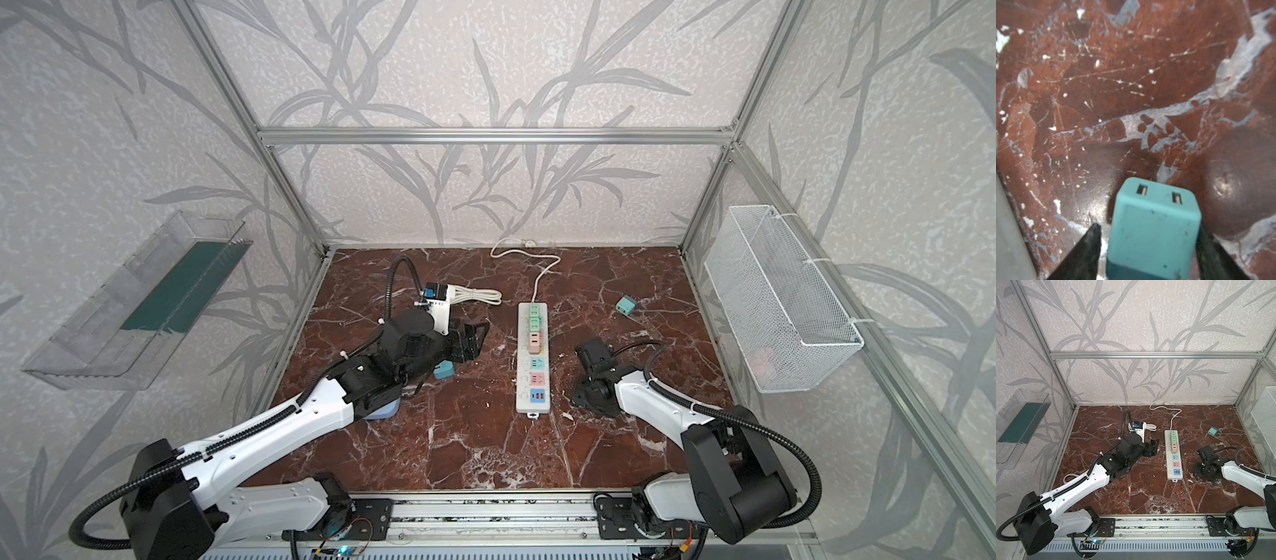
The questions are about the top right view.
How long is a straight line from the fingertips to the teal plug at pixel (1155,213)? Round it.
3 centimeters
